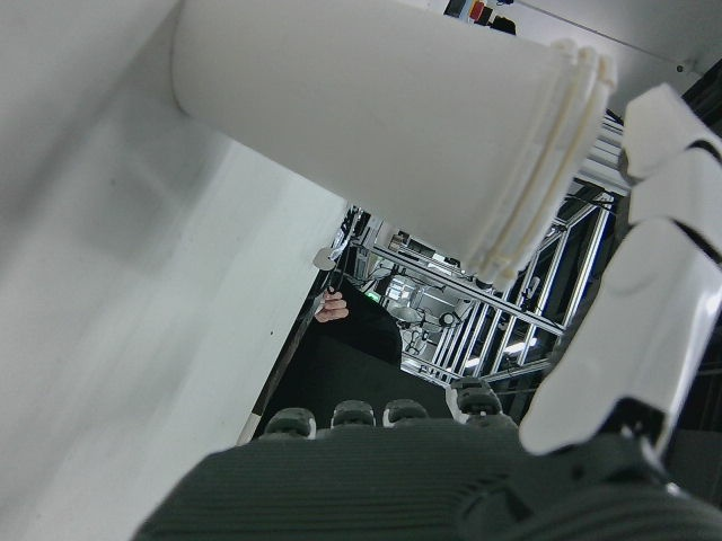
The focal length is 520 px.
Give me the depth of the spot at 271,230.
(1) 13.4 inches
(2) 26.5 inches
(3) 6.7 inches

(1)

The spot at 590,62 and the spot at 372,510: which is further from the camera?
(1) the spot at 372,510
(2) the spot at 590,62

(2)

How far is the spot at 590,62 to the spot at 271,230?
(1) 5.1 inches
(2) 17.7 inches
(3) 9.5 inches
(4) 33.0 inches

(3)

Which is the closer of the two, the spot at 669,326 or the spot at 216,223?
(1) the spot at 669,326
(2) the spot at 216,223

(1)

Looking at this photo, what's the depth of the spot at 231,240?
(1) 10.9 inches
(2) 23.5 inches
(3) 50.9 inches

(1)

Depth to the spot at 293,153, please.
(1) 2.9 inches
(2) 6.4 inches
(3) 1.3 inches
(4) 0.6 inches

(2)

